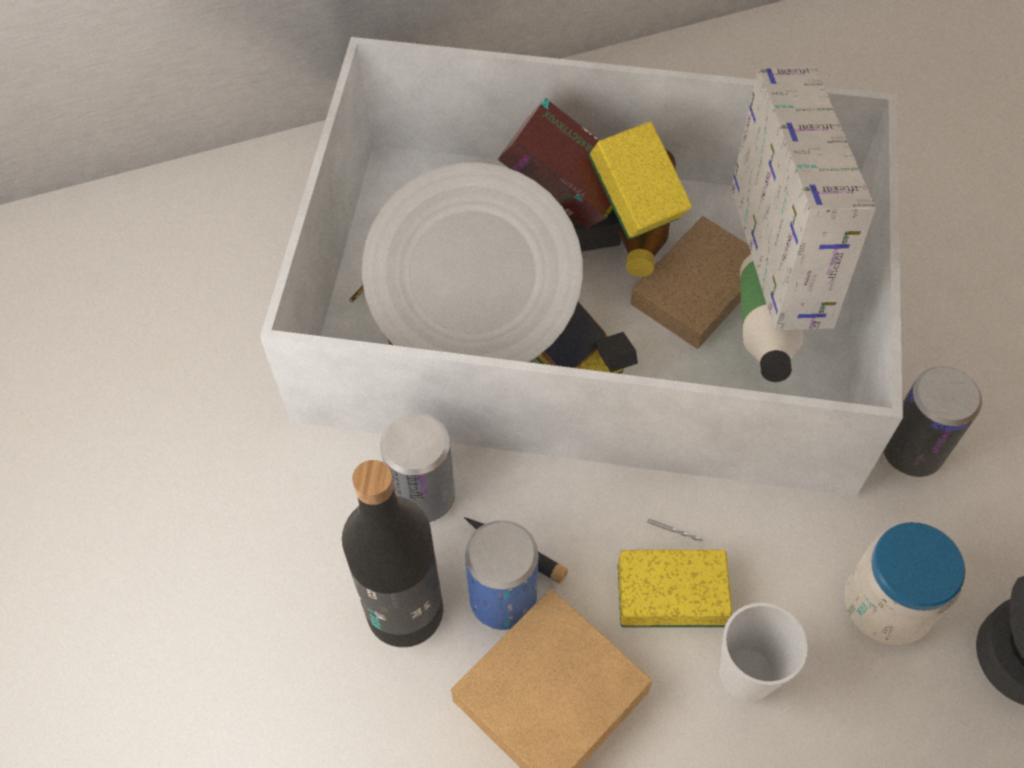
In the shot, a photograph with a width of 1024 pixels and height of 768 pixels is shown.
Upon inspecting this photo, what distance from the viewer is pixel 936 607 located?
1.053 meters

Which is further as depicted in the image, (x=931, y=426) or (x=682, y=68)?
(x=682, y=68)

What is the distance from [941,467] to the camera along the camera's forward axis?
1.233 metres

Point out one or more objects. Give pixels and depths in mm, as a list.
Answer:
- can (933, 420): 1127 mm

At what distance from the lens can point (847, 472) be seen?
3.855 ft

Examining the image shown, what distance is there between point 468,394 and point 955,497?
1.690ft

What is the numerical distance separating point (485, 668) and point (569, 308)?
1.215ft

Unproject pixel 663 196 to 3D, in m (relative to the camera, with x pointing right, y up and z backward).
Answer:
(0.159, 0.196, -1.233)

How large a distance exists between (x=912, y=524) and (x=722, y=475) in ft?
0.676

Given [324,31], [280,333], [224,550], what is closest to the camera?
[280,333]

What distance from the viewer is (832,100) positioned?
1277 mm

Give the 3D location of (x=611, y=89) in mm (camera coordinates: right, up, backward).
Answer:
(111, 328, -1312)

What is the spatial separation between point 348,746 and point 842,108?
83.9 centimetres

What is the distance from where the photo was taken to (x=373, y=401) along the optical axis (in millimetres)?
1195

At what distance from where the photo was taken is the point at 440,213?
123.5cm

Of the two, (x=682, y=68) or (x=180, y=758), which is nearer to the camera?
(x=180, y=758)

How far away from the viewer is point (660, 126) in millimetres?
1351

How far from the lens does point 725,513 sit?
120.8cm
